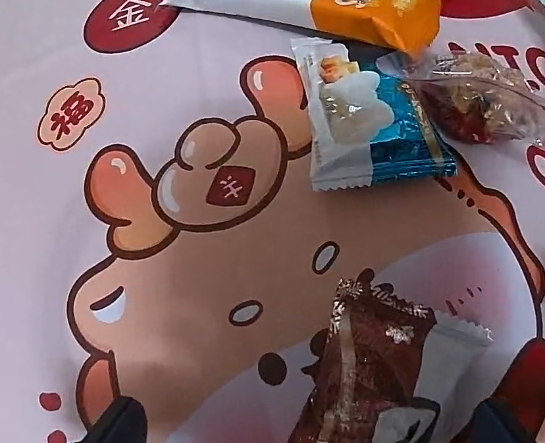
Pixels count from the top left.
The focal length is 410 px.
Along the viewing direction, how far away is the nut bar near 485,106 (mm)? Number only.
117
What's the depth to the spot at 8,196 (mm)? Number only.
152
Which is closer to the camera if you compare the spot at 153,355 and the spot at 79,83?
spot at 153,355
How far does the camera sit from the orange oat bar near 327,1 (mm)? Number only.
141
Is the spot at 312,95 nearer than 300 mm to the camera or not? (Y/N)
Y
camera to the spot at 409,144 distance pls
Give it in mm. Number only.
127
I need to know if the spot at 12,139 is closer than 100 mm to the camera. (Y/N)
N
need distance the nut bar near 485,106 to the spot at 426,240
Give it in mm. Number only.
52
